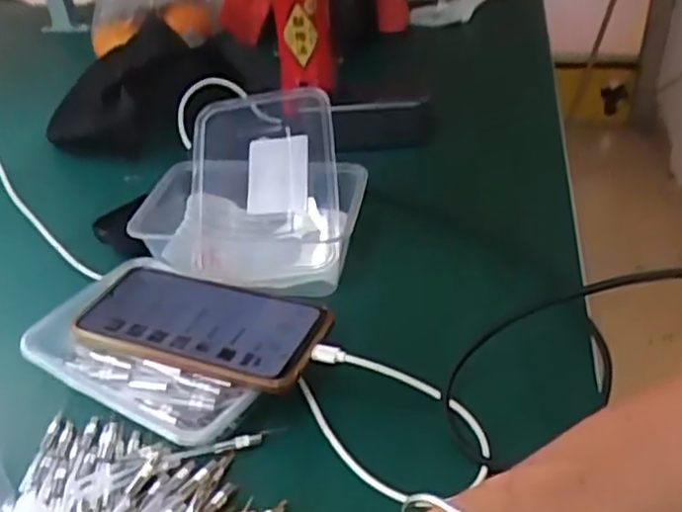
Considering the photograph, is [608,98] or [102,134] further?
[608,98]

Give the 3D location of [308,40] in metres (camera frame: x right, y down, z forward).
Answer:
(-0.037, -0.250, 0.816)

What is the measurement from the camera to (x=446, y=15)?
116.2 cm

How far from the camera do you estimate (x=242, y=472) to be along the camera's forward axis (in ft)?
1.365

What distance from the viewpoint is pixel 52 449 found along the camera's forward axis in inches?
17.11

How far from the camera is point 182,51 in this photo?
3.457 feet

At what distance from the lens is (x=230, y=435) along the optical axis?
0.424 meters

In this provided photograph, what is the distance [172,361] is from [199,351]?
0.062 ft

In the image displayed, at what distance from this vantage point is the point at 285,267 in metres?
0.560

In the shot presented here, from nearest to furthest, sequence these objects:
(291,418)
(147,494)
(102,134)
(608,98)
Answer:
(147,494)
(291,418)
(102,134)
(608,98)

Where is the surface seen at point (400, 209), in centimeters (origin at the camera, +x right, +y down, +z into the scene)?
(5.6, -4.4, 65.8)

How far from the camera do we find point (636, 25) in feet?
8.257

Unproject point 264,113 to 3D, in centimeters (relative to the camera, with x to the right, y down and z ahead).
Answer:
(-7.3, -13.5, 66.7)

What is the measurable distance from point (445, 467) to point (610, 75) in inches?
94.11

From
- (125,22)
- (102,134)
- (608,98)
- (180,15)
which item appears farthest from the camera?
(608,98)

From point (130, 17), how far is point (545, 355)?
2.710ft

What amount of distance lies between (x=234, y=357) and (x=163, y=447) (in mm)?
67

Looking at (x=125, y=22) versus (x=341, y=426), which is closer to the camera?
(x=341, y=426)

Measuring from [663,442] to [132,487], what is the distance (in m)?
0.283

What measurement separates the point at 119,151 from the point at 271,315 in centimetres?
40.3

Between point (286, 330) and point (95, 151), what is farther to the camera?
point (95, 151)

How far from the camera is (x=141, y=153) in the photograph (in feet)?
2.532

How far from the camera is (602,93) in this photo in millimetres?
2508
